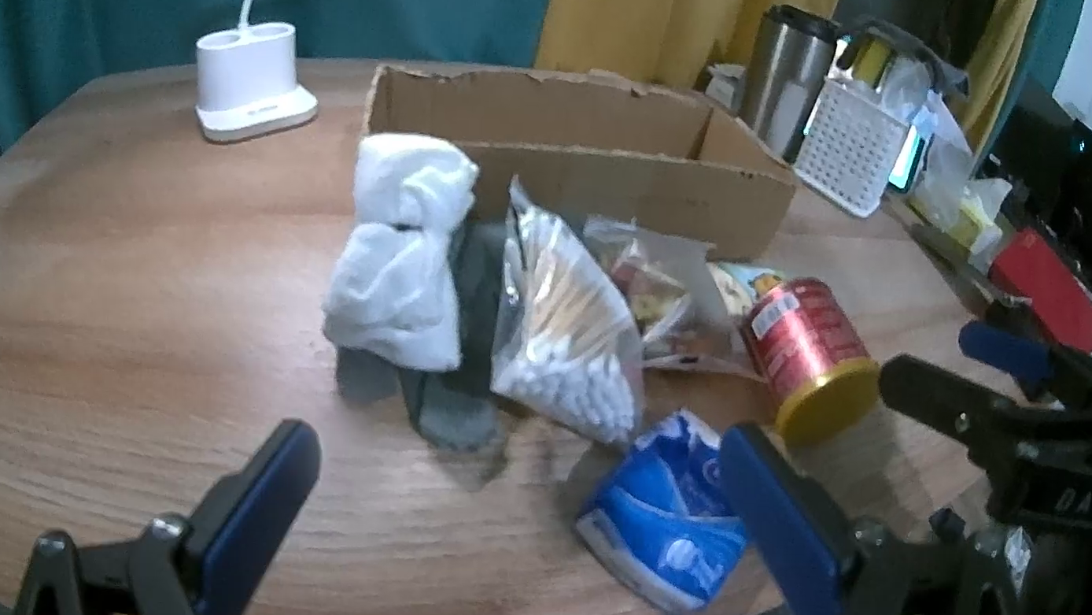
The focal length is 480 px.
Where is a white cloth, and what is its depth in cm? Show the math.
Position in the image: (415, 181)
Edge pixels: (355, 173), (471, 189)
Span in pixels = sqrt((471 - 355)^2 + (189 - 173)^2) = 117 px
Actual span: about 4.7 cm
Distance = focal length * actual span / span in pixels = 480 * 4.7 / 117 = 19.3 cm
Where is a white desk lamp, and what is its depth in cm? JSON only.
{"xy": [249, 85], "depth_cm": 33.3}
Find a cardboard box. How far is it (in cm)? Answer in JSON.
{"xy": [664, 160], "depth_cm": 23.0}
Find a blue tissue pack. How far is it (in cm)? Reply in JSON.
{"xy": [659, 523], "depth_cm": 14.2}
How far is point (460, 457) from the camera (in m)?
0.17
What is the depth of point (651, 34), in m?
0.54
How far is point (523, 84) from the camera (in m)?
0.31
